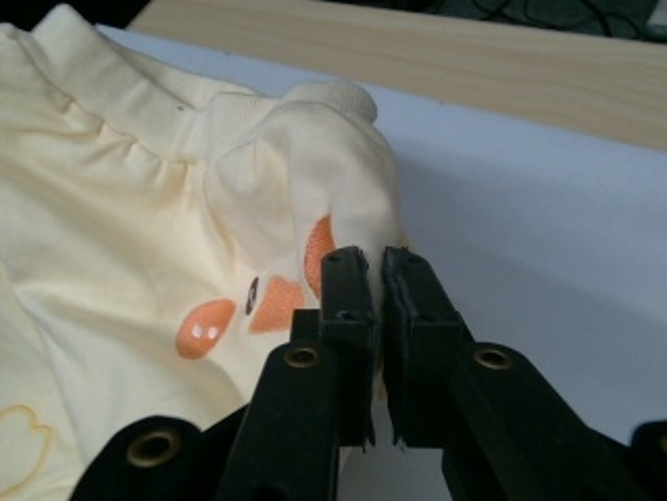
### The point at 21,305 or the point at 265,147: which one is farther away from the camera?
the point at 21,305

### Tell me how far into the scene the point at 105,395 sits, measured from the camera. [cm]
17.0 cm

### Determine whether the point at 661,401 is located at a distance greater than 14 cm from the camera. Yes or no?
yes

### i need the depth for the point at 215,295
[cm]
19.4 cm

### Let me know the depth of the point at 340,216. [cm]
12.9 cm

### the depth at the point at 426,460, in cm?
20.2 cm

